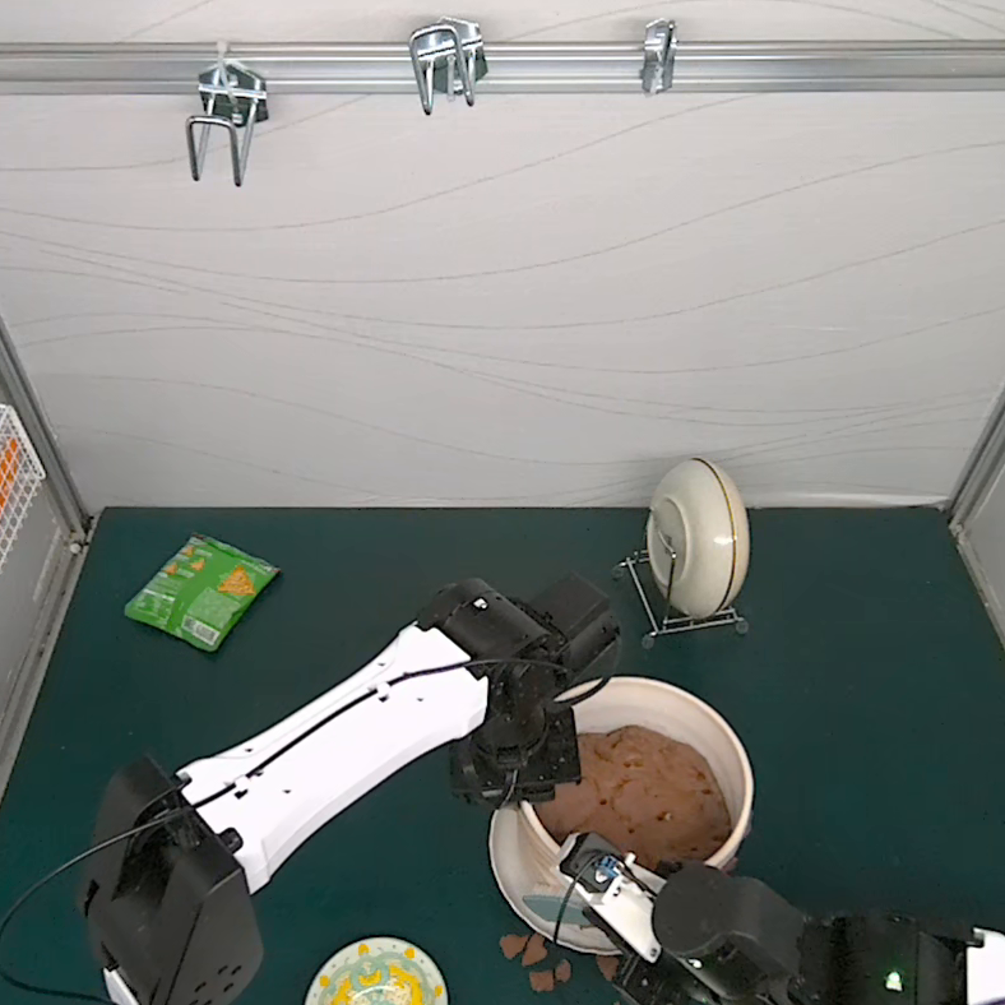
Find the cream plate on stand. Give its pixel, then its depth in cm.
(698, 531), 99.0 cm
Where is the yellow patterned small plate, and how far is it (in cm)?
(376, 1004), 83.1 cm
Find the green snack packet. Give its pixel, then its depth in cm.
(200, 594), 111.4 cm
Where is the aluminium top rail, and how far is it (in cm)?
(170, 72), 79.4 cm
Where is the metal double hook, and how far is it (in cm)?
(230, 92), 79.6 cm
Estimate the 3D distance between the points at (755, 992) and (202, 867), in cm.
32.4
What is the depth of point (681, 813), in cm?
84.4
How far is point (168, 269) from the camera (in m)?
1.005
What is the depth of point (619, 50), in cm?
80.7
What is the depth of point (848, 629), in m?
1.121
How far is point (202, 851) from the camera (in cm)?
45.6
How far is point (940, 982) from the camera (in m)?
0.509
